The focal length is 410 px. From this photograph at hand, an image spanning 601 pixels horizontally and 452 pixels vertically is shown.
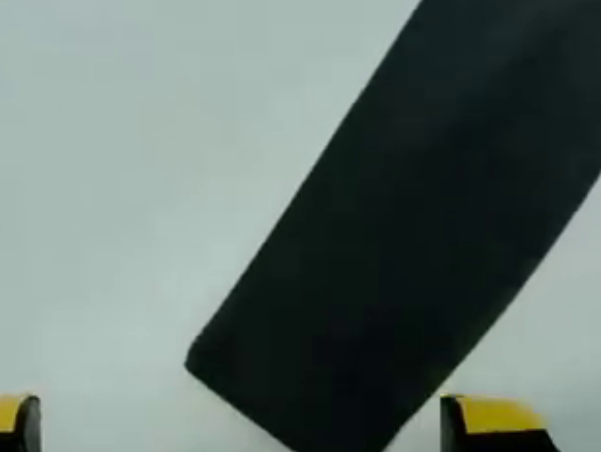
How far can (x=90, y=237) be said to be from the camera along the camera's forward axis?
0.671 ft

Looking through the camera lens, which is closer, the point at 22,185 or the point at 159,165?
the point at 159,165

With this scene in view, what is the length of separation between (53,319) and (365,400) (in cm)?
17.0

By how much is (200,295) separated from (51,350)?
0.328ft

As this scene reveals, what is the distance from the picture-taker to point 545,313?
0.466ft

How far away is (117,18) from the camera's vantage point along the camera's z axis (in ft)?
0.848

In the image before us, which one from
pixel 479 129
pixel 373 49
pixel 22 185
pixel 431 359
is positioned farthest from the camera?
pixel 22 185

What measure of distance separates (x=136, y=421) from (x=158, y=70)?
0.652ft

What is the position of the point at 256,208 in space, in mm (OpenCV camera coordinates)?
(-20, -8, 184)

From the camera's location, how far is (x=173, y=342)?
17.5cm

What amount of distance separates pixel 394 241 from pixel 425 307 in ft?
0.096

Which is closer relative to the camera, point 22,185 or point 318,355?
point 318,355

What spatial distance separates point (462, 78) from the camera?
17.6cm

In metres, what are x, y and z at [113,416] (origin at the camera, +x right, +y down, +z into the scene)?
(-0.088, 0.094, 0.171)

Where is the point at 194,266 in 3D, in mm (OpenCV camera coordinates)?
(-48, 19, 184)

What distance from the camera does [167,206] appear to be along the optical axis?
197mm

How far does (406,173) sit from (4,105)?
12.56 inches

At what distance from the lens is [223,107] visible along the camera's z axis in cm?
20.6

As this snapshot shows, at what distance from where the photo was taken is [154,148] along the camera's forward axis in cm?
21.0

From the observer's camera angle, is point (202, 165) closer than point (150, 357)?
No

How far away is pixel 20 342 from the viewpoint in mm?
197

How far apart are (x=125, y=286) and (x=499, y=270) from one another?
0.172 meters

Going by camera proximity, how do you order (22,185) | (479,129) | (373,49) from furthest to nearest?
(22,185) → (373,49) → (479,129)
